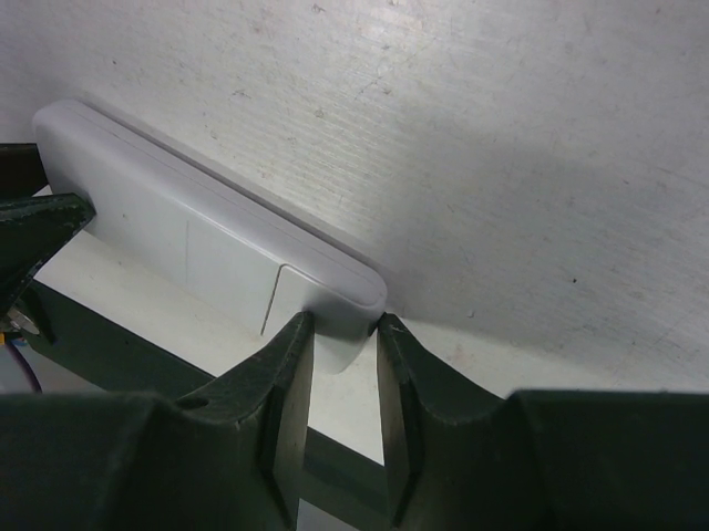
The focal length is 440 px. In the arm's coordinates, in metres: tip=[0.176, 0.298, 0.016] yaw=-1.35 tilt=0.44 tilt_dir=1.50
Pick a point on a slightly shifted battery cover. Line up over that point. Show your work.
Slightly shifted battery cover: pixel (239, 257)
Spot straight below the gripper: (343, 318)
Offset right in the image ~ -0.033 m
Offset up in the image ~ 0.021 m
Image right, in the arm's axes = (cos(yaw), sin(yaw)) = (cos(-1.35), sin(-1.35)) = (0.219, -0.976)
Image up, in the arm's axes = (-sin(yaw), cos(yaw)) = (0.976, 0.219)
Move = offset right * image right + offset up * image up = -0.033 * (0.219, -0.976) + 0.021 * (0.976, 0.219) = (0.013, 0.037) m
Goal = tip + move = (0.176, 0.298) + (0.013, 0.037) = (0.189, 0.335) m
Distance to move = sqrt(0.013**2 + 0.037**2) = 0.039 m
Lined up before the move (within 0.02 m)? 0.039 >= 0.02, so no
